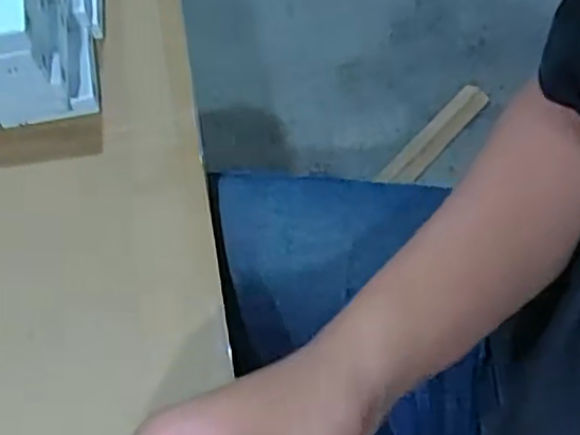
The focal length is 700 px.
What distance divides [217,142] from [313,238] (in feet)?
2.78

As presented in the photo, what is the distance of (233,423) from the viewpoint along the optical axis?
10.61 inches

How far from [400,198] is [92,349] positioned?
26.9cm

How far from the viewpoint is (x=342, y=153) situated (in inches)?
56.68

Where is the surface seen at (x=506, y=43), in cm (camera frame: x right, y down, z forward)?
(51.1, -40.7, 169.1)

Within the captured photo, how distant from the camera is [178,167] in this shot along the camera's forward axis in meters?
0.58

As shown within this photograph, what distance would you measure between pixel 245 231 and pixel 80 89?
0.18 meters

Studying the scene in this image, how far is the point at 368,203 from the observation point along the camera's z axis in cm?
53.2

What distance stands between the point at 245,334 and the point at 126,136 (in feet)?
0.64

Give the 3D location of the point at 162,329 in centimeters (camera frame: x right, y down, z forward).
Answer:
(-10.2, 9.0, 54.7)

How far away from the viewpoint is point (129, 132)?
59.0cm

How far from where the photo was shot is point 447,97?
1.58m

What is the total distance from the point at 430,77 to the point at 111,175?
114.0cm

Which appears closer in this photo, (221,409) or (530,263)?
(221,409)

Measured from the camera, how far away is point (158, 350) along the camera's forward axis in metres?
0.55

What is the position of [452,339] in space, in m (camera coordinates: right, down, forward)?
(0.081, 0.062, 0.348)

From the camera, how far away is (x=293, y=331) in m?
0.55

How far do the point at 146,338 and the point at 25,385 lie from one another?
4.02 inches

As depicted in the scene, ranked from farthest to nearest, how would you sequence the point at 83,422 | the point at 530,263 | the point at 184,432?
the point at 83,422 > the point at 530,263 > the point at 184,432

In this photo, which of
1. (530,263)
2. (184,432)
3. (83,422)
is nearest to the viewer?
(184,432)

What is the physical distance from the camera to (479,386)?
405mm

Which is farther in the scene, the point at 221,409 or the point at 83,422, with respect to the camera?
the point at 83,422
